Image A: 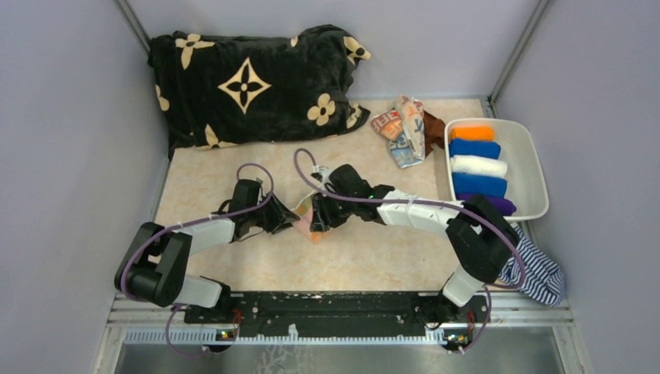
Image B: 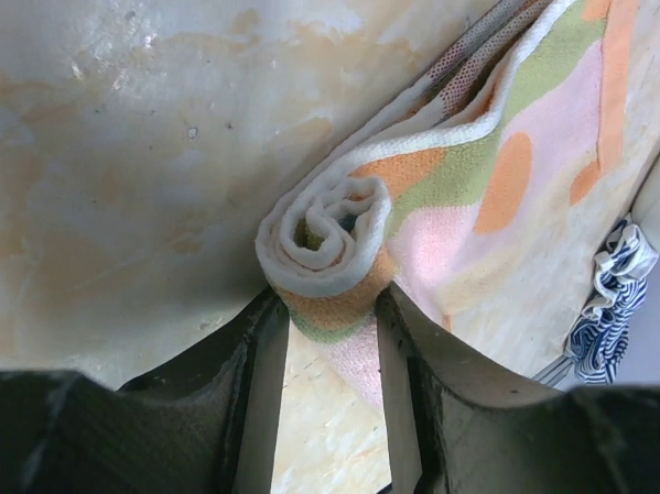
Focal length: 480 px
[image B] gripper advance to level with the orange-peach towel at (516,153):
2.8 inches.
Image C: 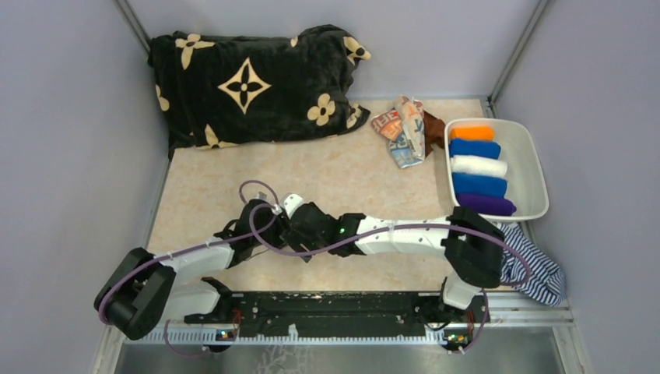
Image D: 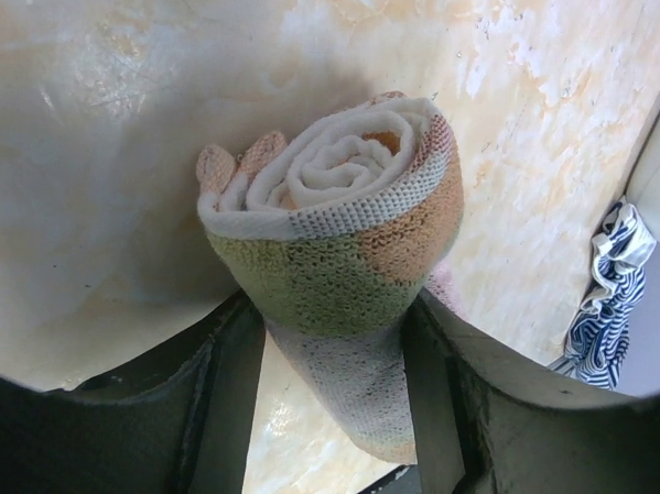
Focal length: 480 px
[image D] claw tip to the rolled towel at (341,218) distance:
2.2 inches.
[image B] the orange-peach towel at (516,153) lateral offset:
Right 3.1 inches.
